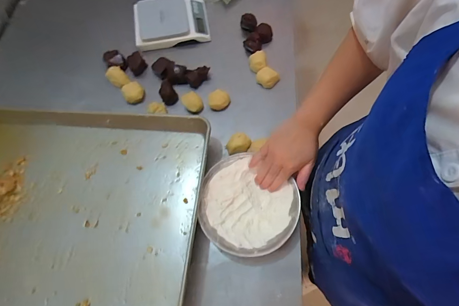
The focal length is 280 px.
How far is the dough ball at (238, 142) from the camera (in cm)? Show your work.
Edge pixels: (226, 144), (251, 144)
Actual size: about 5.4 cm
Apparent size = 251 - 226 = 25 px
Depth = focal length * actual size / apparent size = 280 * 5.4 / 25 = 60.5 cm
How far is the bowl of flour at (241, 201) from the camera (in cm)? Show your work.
Edge pixels: (249, 152), (249, 258)
Actual size: about 20.3 cm
Apparent size = 258 - 152 = 106 px
Depth = focal length * actual size / apparent size = 280 * 20.3 / 106 = 53.6 cm
